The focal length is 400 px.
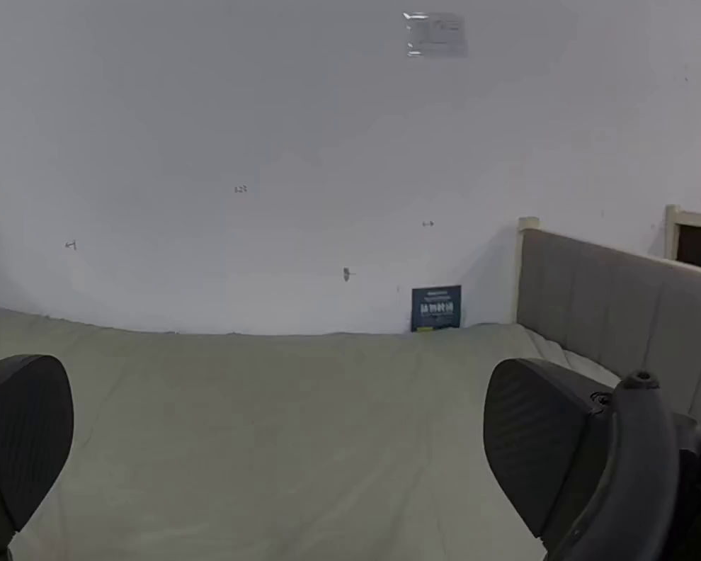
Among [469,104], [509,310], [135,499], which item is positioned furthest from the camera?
[509,310]

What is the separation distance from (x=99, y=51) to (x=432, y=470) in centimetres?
156.6

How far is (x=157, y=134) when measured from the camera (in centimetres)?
116.1

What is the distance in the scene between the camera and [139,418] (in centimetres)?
74.9

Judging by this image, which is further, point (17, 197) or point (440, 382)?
point (17, 197)

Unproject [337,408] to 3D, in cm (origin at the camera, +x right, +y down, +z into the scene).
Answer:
(-2.1, 28.3, 87.6)

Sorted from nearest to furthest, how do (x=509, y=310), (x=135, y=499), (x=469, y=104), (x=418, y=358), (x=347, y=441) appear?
(x=135, y=499)
(x=347, y=441)
(x=418, y=358)
(x=469, y=104)
(x=509, y=310)

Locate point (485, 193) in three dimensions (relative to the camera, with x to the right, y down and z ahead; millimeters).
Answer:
(471, -279, 1328)

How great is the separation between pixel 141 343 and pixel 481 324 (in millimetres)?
1128

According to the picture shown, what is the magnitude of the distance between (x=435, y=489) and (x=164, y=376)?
691 millimetres

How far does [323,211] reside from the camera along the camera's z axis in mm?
1285

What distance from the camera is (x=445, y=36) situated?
117.9cm

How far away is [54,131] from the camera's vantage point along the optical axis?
3.633 feet

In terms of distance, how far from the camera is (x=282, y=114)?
119.1 cm

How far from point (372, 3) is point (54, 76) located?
3.967 ft

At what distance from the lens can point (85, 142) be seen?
113.4cm

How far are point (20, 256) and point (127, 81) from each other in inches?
32.44

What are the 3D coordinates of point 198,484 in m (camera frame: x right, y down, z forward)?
(-0.230, 0.355, 0.599)

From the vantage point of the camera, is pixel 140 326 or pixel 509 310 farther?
pixel 509 310

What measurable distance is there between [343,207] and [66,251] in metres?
1.026

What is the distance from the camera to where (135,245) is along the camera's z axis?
1.245 meters

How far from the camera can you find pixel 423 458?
2.290 ft

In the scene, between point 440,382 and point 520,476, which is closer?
point 520,476
